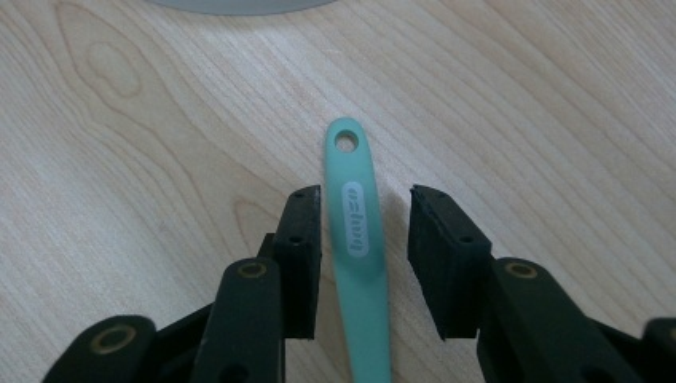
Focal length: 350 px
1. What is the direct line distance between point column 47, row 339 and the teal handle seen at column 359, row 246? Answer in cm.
11 cm
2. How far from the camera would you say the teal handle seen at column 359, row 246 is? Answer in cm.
11 cm
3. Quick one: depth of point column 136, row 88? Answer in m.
0.12 m
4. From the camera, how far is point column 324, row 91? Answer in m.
0.12 m
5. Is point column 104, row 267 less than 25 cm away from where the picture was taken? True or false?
true
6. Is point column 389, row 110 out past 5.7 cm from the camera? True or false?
true
